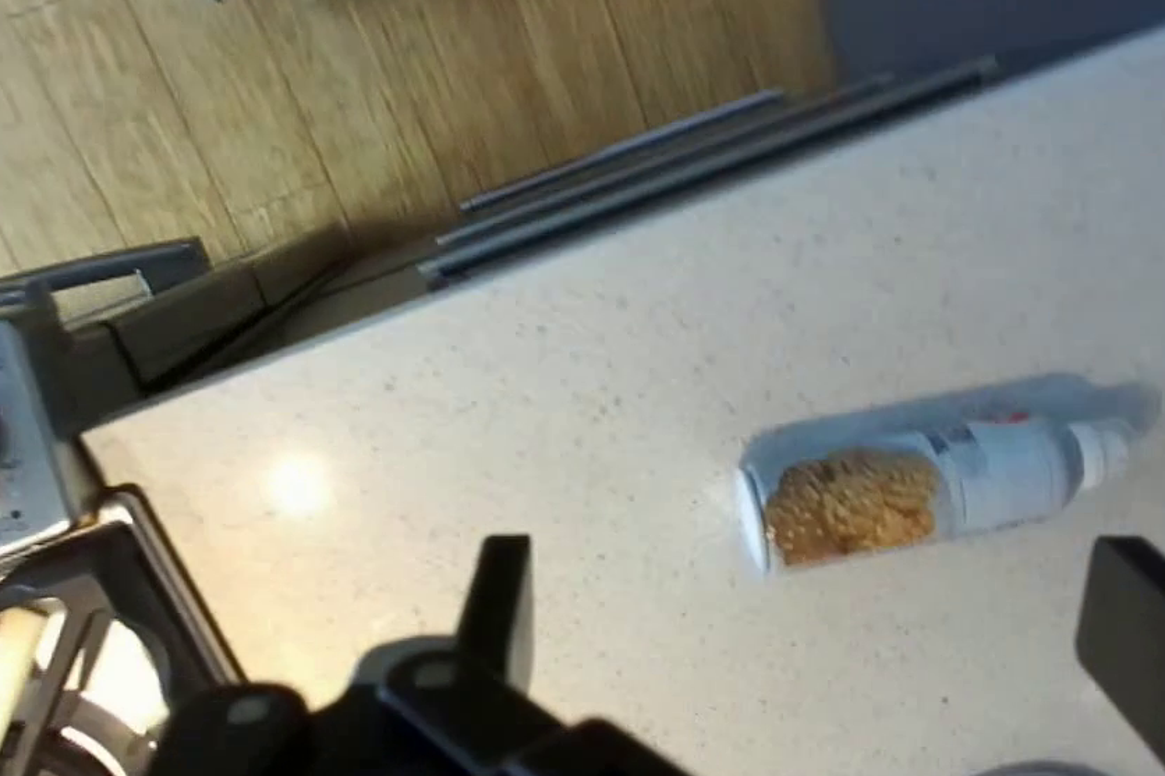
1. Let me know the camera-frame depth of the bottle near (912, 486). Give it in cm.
47.9 cm
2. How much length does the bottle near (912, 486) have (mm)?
194 mm
